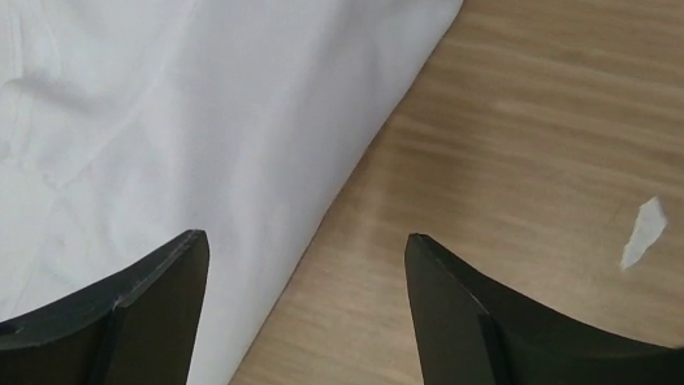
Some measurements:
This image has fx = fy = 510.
Measured from the fingertips, the white cloth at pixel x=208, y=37 is five inches away.
